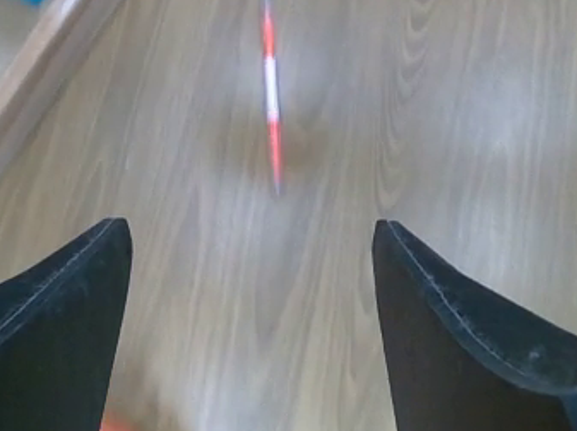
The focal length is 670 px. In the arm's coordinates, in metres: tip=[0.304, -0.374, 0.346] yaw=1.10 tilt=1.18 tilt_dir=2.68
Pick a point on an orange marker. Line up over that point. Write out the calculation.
Orange marker: pixel (267, 23)
Spot straight below the gripper: (281, 321)
Error right in the picture ≈ -0.011 m
Error up in the picture ≈ 0.222 m
Picture right, in the arm's axes = (cos(yaw), sin(yaw)) = (cos(1.10), sin(1.10)) = (0.454, 0.891)
Picture up, in the arm's axes = (-sin(yaw), cos(yaw)) = (-0.891, 0.454)
Move = error right × picture right + error up × picture up = -0.011 × (0.454, 0.891) + 0.222 × (-0.891, 0.454) = (-0.203, 0.091) m
Target = tip + move = (0.304, -0.374) + (-0.203, 0.091) = (0.101, -0.283) m
Distance to move = √((-0.203)² + 0.091²) = 0.222 m
Lined up before moving (within 0.02 m)? 0.222 ≥ 0.02, so no
